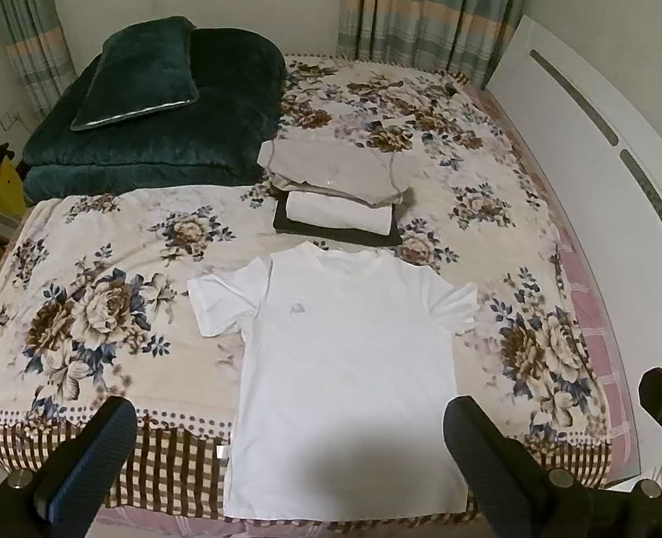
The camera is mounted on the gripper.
The camera sees point (217, 7) at a depth of 1.45 meters.
Out of point (200, 138) and point (456, 40), closest to the camera is point (200, 138).
The camera sees point (471, 167) at a depth of 1.14 meters.
